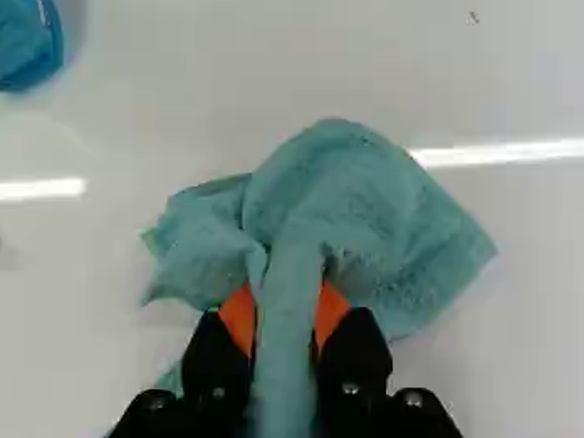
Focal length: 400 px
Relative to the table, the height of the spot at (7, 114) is 0.0 cm.
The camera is 22.6 cm above the table.
